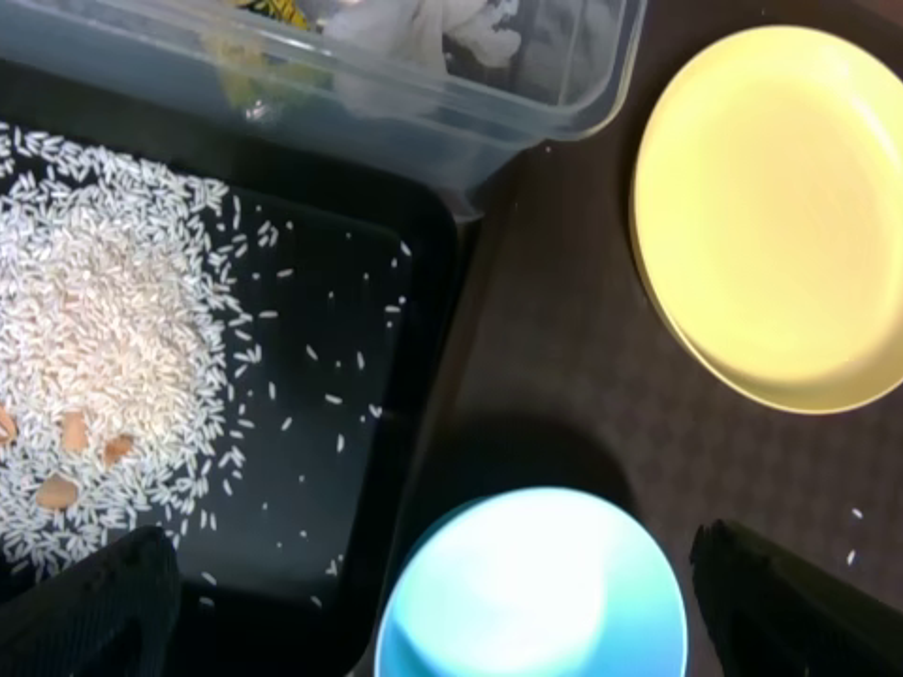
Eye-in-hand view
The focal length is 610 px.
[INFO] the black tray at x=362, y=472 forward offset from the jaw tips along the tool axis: 13 cm
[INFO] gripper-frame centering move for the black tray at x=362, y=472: 3 cm left, 9 cm down
